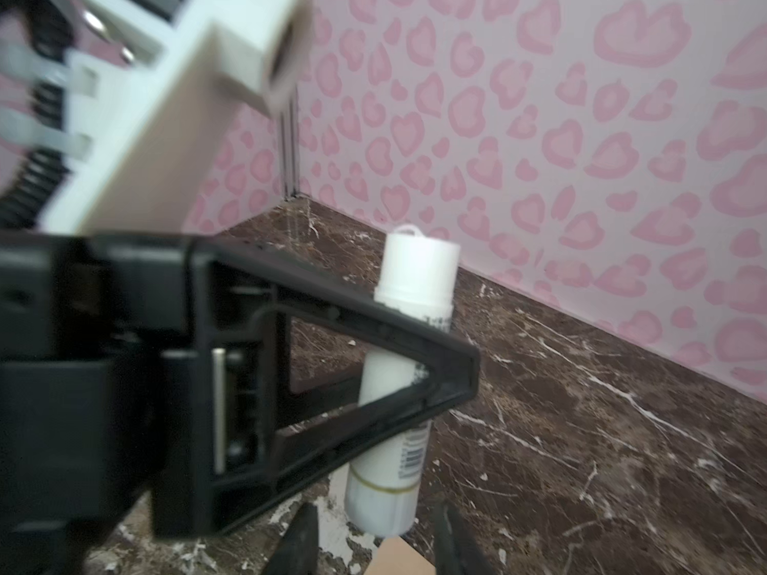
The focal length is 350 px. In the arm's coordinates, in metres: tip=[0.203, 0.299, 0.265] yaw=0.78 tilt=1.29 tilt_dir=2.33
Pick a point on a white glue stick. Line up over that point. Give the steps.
White glue stick: at (419, 271)
Where the gripper would land: (365, 520)
Offset right in the image: about 0.012 m
Offset up in the image: about 0.045 m
Image right, in the arm's axes = (cos(yaw), sin(yaw)) = (cos(0.78), sin(0.78)) = (0.711, 0.703)
Image up, in the arm's axes = (-sin(yaw), cos(yaw)) = (-0.703, 0.711)
Move = offset right * image right + offset up * image up = 0.012 * (0.711, 0.703) + 0.045 * (-0.703, 0.711) = (-0.023, 0.040) m
New position = tip + move = (0.203, 0.299) + (-0.023, 0.040) = (0.180, 0.339) m
Distance to move = sqrt((-0.023)^2 + 0.040^2) = 0.046 m
Lined up before moving (within 0.02 m)? 0.046 >= 0.02, so no
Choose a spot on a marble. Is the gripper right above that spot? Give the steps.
Marble: at (338, 543)
Where the gripper would land: (365, 520)
Offset right in the image: about -0.007 m
Offset up in the image: about 0.054 m (measured in the arm's xy plane; from this camera angle, the point appears below the landing spot)
Image right, in the arm's axes = (cos(yaw), sin(yaw)) = (cos(0.78), sin(0.78)) = (0.711, 0.703)
Image up, in the arm's axes = (-sin(yaw), cos(yaw)) = (-0.703, 0.711)
Move = offset right * image right + offset up * image up = -0.007 * (0.711, 0.703) + 0.054 * (-0.703, 0.711) = (-0.043, 0.033) m
New position = tip + move = (0.203, 0.299) + (-0.043, 0.033) = (0.160, 0.332) m
Distance to move = sqrt((-0.043)^2 + 0.033^2) = 0.054 m
Lined up (within 0.02 m)? 0.054 >= 0.02, so no
